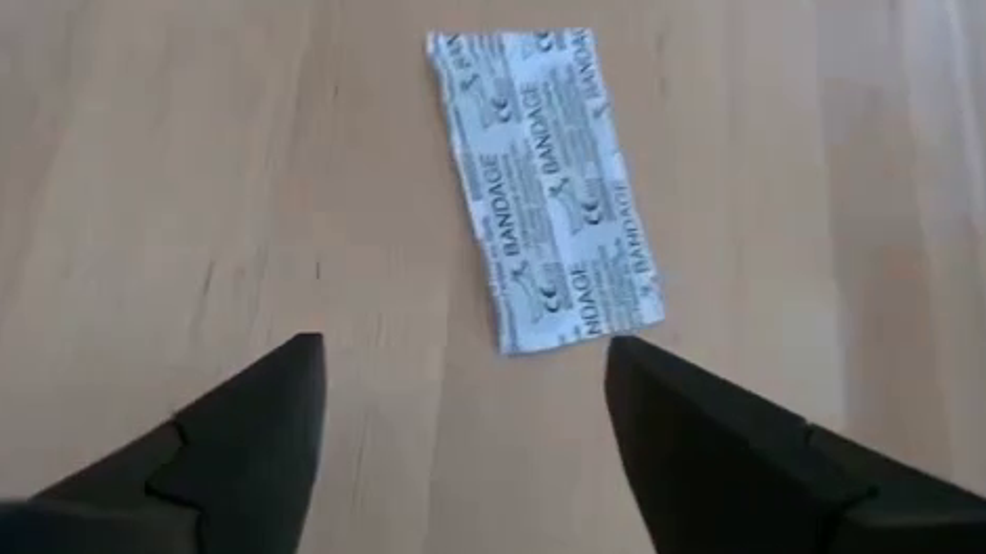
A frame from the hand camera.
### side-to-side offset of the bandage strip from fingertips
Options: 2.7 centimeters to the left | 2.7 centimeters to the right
2.7 centimeters to the right

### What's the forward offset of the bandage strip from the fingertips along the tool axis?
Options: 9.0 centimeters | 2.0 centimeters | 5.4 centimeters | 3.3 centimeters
9.0 centimeters

